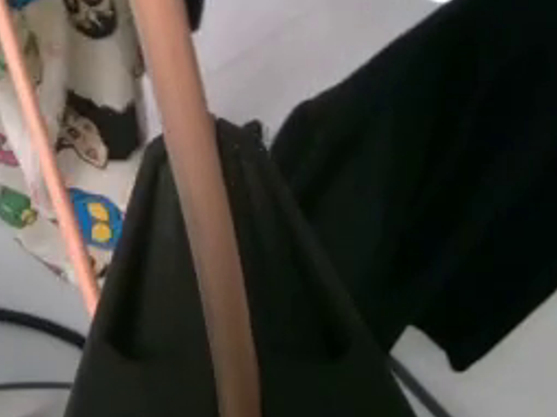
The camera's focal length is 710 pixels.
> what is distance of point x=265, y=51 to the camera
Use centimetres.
135.3 centimetres
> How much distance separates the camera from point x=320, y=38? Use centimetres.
137.2 centimetres
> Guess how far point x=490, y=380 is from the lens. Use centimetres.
120.8 centimetres
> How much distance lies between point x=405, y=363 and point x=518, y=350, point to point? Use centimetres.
18.9 centimetres
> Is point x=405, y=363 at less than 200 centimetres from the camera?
yes
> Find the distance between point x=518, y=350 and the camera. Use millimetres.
1238 millimetres
